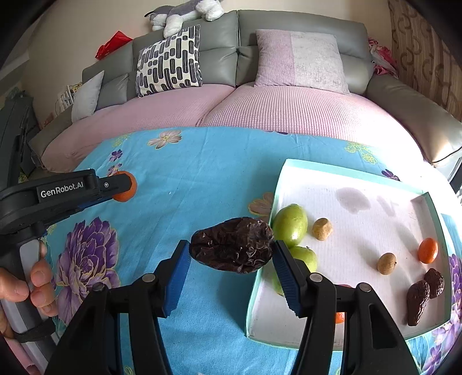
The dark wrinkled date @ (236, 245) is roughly 3 centimeters across.
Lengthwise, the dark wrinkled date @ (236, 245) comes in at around 5 centimeters.
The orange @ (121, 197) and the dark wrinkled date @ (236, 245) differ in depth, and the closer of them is the dark wrinkled date.
